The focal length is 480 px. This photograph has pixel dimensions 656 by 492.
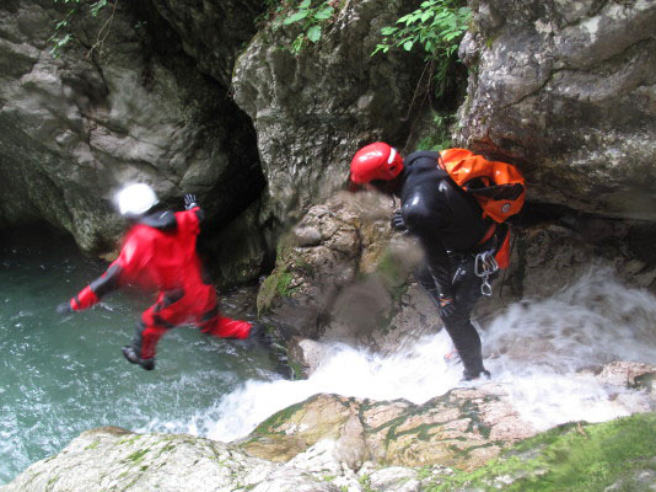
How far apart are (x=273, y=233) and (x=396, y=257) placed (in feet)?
9.80

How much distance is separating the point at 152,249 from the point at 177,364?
2.88m

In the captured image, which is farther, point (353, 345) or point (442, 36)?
point (353, 345)

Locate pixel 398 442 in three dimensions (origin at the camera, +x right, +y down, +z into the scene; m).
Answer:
(0.56, 1.55, 3.80)

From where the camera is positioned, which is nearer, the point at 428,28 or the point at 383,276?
the point at 428,28

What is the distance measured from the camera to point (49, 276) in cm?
987

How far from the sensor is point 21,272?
10119 millimetres

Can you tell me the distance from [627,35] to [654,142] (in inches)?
35.5

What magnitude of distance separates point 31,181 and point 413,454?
1011 cm

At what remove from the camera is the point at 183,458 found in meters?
3.33

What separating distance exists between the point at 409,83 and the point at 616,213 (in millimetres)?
2800

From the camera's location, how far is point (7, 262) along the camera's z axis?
10610mm

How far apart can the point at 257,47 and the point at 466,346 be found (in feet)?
15.5

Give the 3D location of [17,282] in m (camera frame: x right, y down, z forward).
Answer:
(-6.39, 0.75, 9.67)

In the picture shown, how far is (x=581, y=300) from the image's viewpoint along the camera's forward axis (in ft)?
17.3

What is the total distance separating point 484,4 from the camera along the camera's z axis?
3788 millimetres

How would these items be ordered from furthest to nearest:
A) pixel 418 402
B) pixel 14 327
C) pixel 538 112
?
pixel 14 327 → pixel 418 402 → pixel 538 112

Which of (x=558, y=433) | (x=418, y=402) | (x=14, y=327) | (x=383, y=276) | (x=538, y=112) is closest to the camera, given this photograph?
(x=558, y=433)

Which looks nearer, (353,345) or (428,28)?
(428,28)

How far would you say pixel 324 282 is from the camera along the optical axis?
6.36 m

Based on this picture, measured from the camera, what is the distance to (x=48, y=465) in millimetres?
3747

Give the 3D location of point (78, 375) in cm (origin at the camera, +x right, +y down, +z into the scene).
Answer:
(-362, 187, 681)

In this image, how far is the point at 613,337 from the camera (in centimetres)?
487
